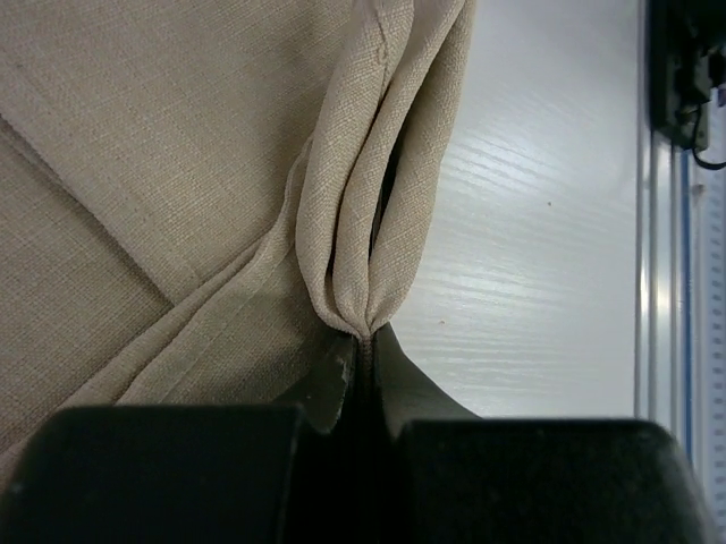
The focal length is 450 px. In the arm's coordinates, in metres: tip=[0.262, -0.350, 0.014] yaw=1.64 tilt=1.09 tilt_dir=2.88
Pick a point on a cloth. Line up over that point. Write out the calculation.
Cloth: pixel (197, 147)
Spot straight below the gripper: (353, 329)
Offset right in the picture ≈ -0.054 m
Offset up in the picture ≈ 0.054 m
Picture right, in the arm's axes = (cos(yaw), sin(yaw)) = (cos(1.64), sin(1.64)) = (-0.069, 0.998)
Picture up, in the arm's axes = (-sin(yaw), cos(yaw)) = (-0.998, -0.069)
Move = offset right * picture right + offset up * picture up = -0.054 * (-0.069, 0.998) + 0.054 * (-0.998, -0.069) = (-0.050, -0.058) m
Goal = tip + move = (0.262, -0.350) + (-0.050, -0.058) = (0.212, -0.408) m
Length of the move = sqrt((-0.050)^2 + (-0.058)^2) = 0.077 m
Already lined up (within 0.02 m)? 0.077 >= 0.02, so no
